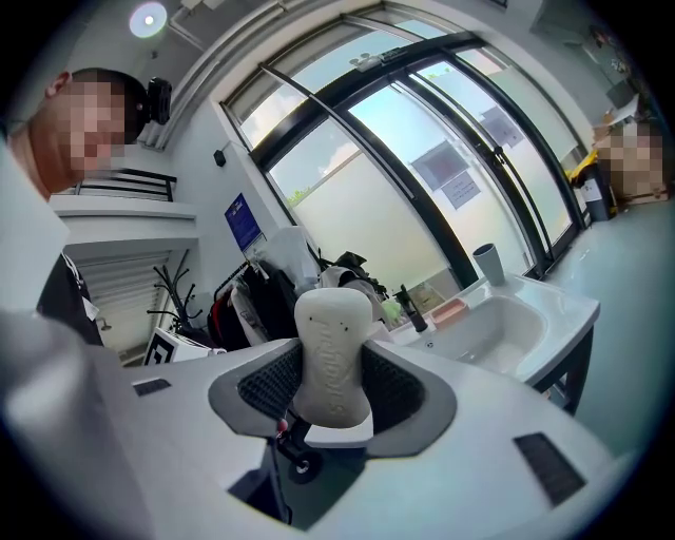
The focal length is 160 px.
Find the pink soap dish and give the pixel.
(447, 310)
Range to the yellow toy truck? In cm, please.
I can't see the yellow toy truck here.
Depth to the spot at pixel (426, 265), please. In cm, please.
Close to 119.0 cm.
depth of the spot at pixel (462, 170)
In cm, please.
That's 99.0 cm.
